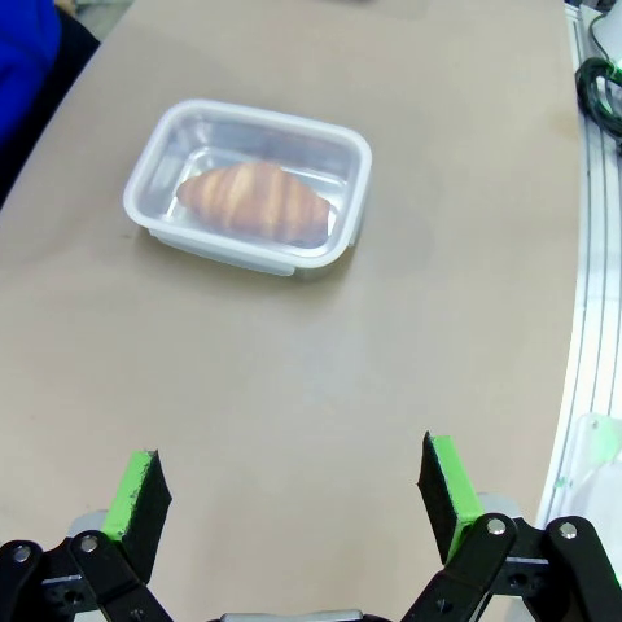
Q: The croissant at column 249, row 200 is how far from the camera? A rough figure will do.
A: 0.39 meters
